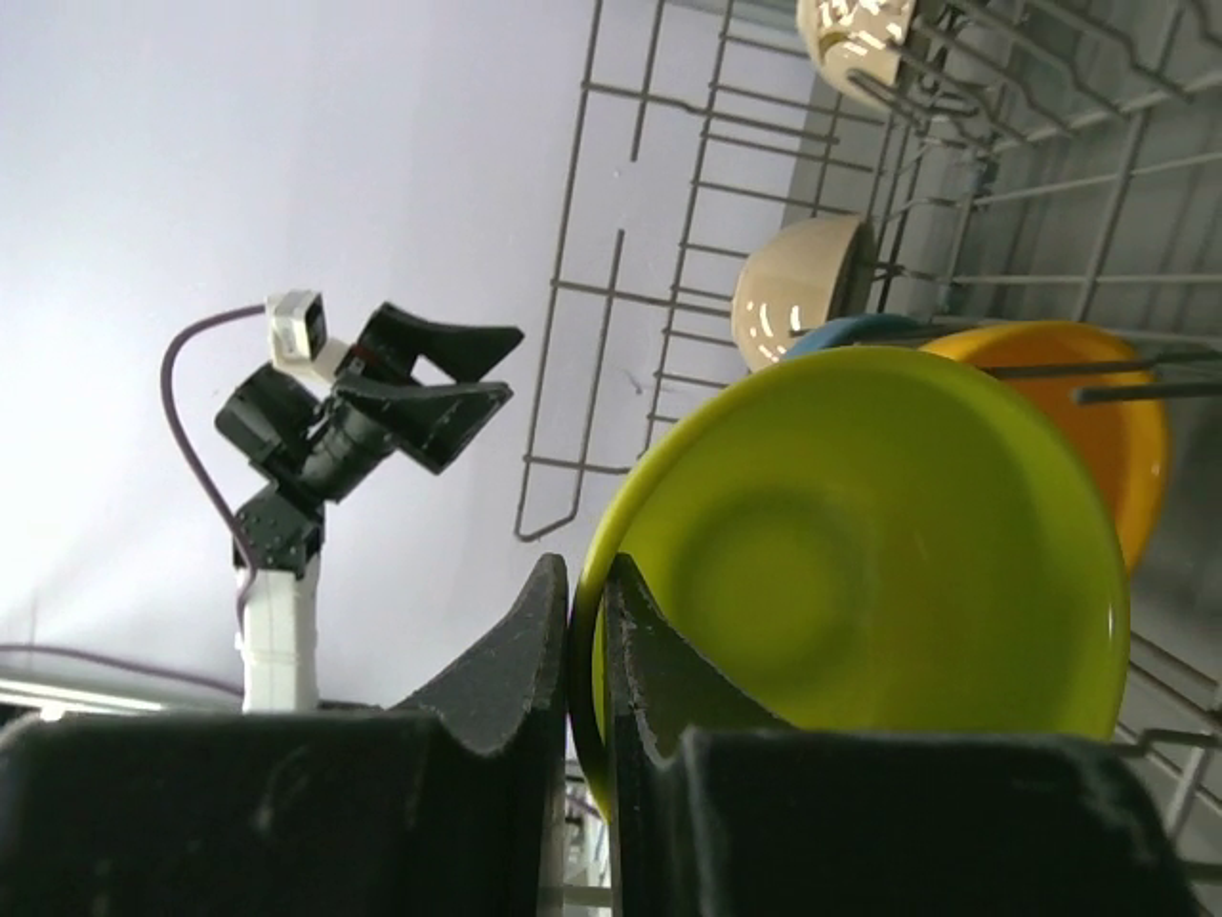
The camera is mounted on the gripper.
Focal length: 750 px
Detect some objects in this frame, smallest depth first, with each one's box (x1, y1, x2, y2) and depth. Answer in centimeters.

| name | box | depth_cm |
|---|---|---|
| orange bowl | [922, 321, 1170, 571] | 24.3 |
| blue bowl | [783, 313, 920, 359] | 32.2 |
| metal dish rack | [516, 0, 1222, 913] | 37.1 |
| beige cup | [731, 216, 874, 373] | 39.8 |

